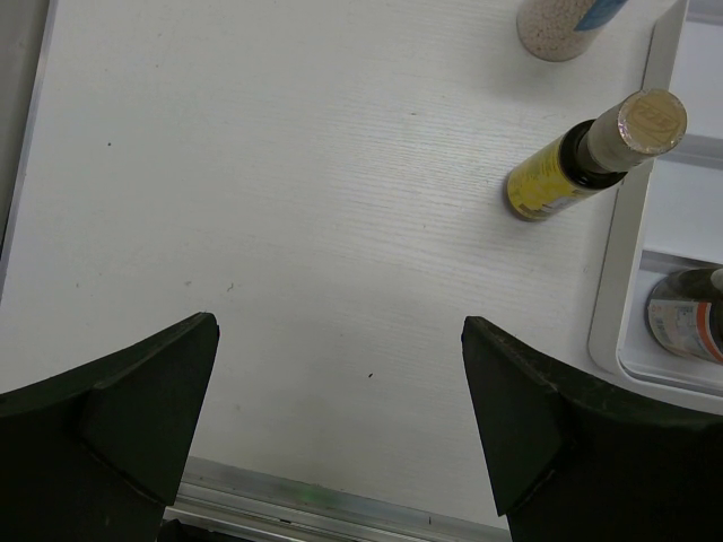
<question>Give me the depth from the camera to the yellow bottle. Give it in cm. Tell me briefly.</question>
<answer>Somewhere near 20.7 cm.</answer>
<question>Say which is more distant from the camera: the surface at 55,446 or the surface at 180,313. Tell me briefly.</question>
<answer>The surface at 180,313 is the more distant one.</answer>
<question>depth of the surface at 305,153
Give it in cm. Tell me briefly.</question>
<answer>34.0 cm from the camera.</answer>
